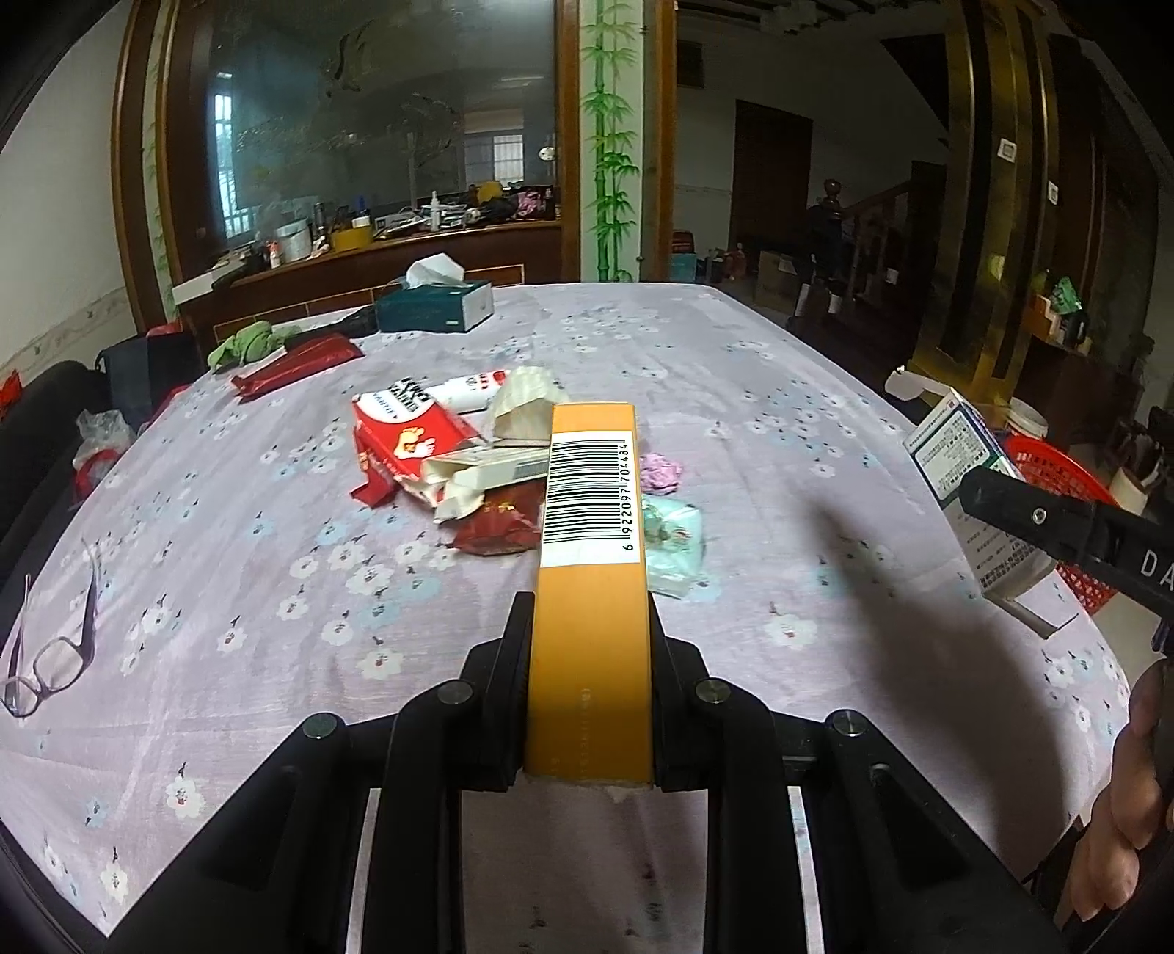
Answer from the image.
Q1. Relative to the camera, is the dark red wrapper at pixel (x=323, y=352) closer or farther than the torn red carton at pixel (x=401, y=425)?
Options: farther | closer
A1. farther

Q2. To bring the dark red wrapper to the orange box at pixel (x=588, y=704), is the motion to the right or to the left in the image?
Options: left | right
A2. right

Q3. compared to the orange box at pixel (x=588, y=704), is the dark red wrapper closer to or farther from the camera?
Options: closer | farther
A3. farther

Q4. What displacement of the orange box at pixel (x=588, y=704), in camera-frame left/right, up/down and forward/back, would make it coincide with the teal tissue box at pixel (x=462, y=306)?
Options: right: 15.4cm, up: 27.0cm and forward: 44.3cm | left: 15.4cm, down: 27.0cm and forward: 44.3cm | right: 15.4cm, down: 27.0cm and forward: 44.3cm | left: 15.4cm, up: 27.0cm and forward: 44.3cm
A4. left: 15.4cm, up: 27.0cm and forward: 44.3cm

